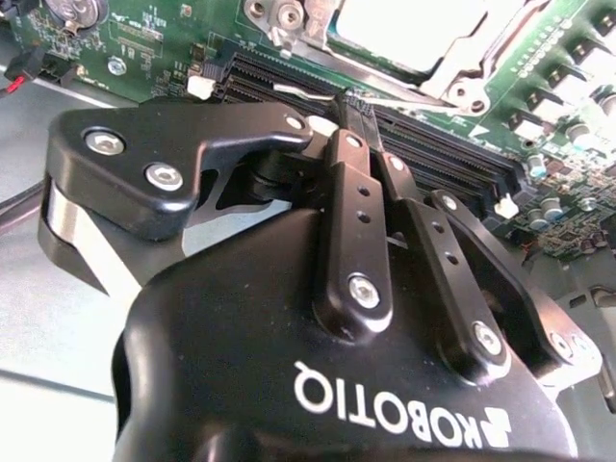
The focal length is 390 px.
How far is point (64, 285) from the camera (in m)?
0.125
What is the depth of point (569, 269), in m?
0.219
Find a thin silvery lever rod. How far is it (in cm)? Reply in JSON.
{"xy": [299, 91], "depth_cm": 15.7}
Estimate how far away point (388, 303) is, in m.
0.064
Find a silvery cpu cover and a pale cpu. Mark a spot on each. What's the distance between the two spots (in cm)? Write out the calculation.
Silvery cpu cover: at (452, 78), depth ≈ 14.1 cm
Pale cpu: at (404, 29), depth ≈ 12.8 cm
Offset in the image plane ≈ 2.4 cm
Depth offset = 14.1 - 12.8 = 1.3 cm
Straight-line distance = sqrt(offset in the image plane^2 + depth offset^2) = sqrt(2.4^2 + 1.3^2) = 2.7 cm
